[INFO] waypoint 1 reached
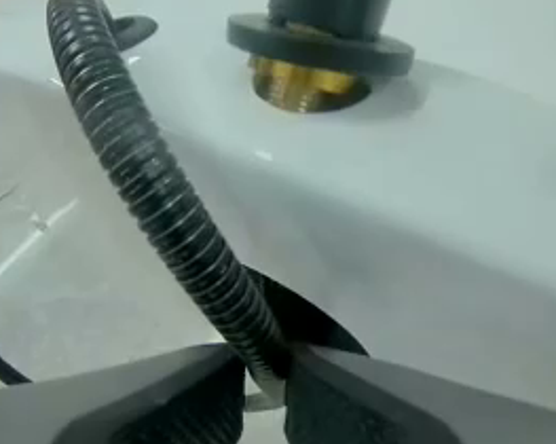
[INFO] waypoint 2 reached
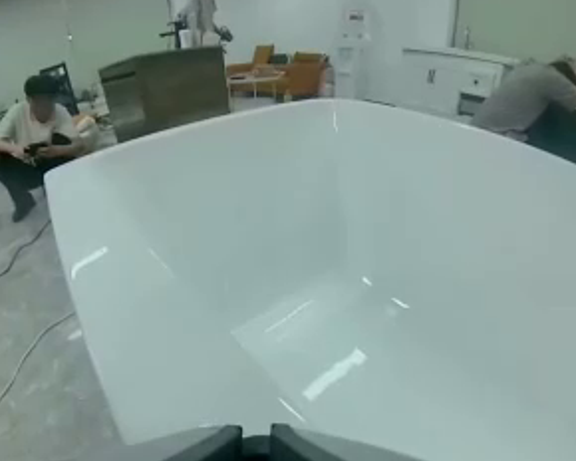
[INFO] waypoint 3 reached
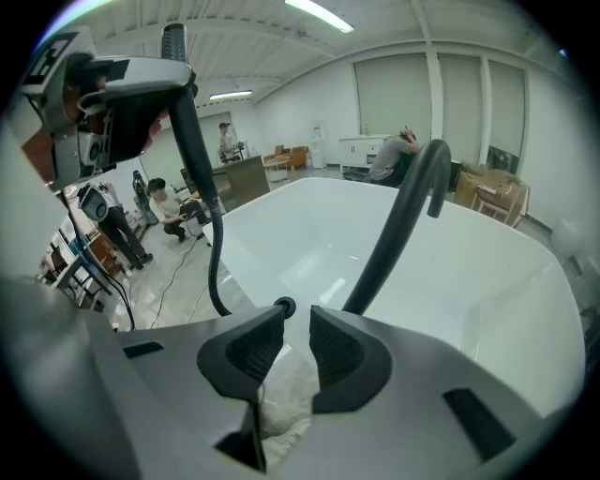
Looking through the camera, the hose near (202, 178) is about 0.145 meters away.
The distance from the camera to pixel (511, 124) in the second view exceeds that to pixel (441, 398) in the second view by 0.994 meters.
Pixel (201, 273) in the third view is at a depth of 1.183 meters.
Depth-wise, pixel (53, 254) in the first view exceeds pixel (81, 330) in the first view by 0.108 meters.
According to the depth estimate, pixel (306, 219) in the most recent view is 0.935 meters from the camera.
